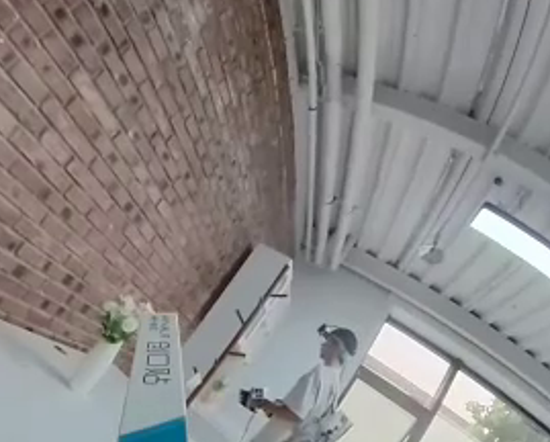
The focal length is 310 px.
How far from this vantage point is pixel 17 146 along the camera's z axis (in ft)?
1.986

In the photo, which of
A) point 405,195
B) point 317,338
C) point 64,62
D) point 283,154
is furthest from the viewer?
point 317,338

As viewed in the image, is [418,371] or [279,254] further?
[418,371]

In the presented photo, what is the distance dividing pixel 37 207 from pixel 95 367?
0.490m

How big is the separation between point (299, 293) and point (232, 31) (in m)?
2.553

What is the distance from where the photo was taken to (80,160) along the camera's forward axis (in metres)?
0.801

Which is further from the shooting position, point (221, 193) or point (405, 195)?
point (405, 195)

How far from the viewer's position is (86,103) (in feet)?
2.503

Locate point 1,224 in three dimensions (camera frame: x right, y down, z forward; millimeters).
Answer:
(-695, -32, 606)

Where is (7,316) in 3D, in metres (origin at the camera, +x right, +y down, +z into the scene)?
(-0.803, 0.262, 0.673)

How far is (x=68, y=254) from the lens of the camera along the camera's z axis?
84.9 cm

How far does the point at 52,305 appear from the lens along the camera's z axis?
2.735 feet

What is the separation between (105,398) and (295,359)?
236.8 centimetres

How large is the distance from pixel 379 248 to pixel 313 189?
1193 mm

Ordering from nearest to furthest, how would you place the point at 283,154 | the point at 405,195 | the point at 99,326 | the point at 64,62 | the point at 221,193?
the point at 64,62 → the point at 99,326 → the point at 221,193 → the point at 283,154 → the point at 405,195

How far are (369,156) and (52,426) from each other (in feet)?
8.357

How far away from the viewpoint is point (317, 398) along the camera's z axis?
5.187 feet

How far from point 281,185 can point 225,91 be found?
1.059 metres

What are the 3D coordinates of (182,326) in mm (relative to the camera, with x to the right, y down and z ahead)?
(-549, 652, 1800)

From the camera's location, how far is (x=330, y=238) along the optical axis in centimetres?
302.4

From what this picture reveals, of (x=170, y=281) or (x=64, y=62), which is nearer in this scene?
(x=64, y=62)

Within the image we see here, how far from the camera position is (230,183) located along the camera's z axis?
1.657 m

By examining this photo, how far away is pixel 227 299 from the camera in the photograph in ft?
6.447
